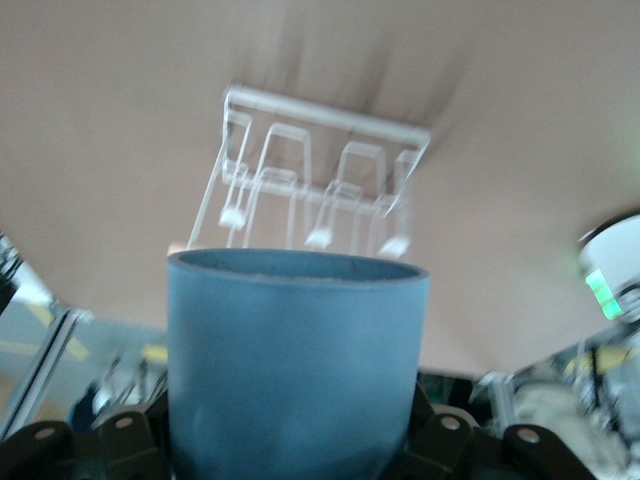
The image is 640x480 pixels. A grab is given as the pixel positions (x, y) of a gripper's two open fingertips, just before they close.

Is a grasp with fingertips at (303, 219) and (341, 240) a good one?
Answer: Yes

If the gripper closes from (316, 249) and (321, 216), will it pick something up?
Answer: Yes

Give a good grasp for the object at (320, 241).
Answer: [[304, 232], [336, 235]]

